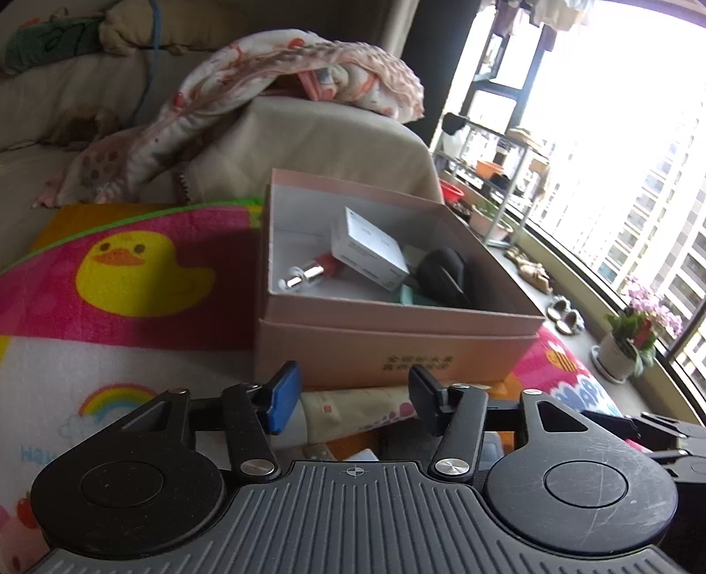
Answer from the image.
So which is further, the surface at (x=268, y=128) or the lipstick located at (x=309, y=274)? Reply in plain English.
The surface at (x=268, y=128), I'd say.
What distance separates the potted flower located at (x=636, y=327) from the camera? Reply in plain English.
The depth is 1.172m.
When you look at this photo, can you tell me which of the two, the small white carton located at (x=371, y=252) or the surface at (x=573, y=424), is positioned farther away from the camera that took it? Reply in plain English.
The farther one is the small white carton located at (x=371, y=252).
In terms of distance from the camera, does the pink blanket located at (x=309, y=66) exceed the surface at (x=411, y=11)? True or false?
false
Is it the pink box located at (x=397, y=353) or the surface at (x=433, y=120) that's farther from the camera? Reply in plain English.
Looks like the surface at (x=433, y=120).
i need the depth for the surface at (x=371, y=357)
Reply in plain English.
Estimated at 0.194m.
What's the straight distance from the pink box located at (x=397, y=353) over to the pink blanket located at (x=309, y=66)? Reply in plain English.
It comes to 0.357m.
Checking: how far is the surface at (x=279, y=13) from my camera right now? Reply in plain English.
Its depth is about 0.703m.
